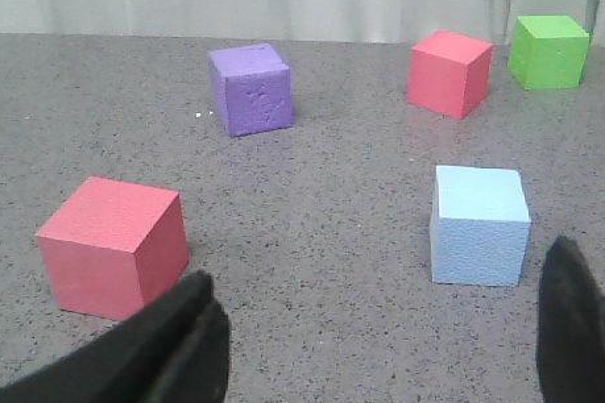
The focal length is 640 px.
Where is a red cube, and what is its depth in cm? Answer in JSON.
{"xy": [114, 246], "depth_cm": 36.7}
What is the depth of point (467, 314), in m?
0.425
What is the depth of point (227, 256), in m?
0.456
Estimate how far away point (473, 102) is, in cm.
64.8
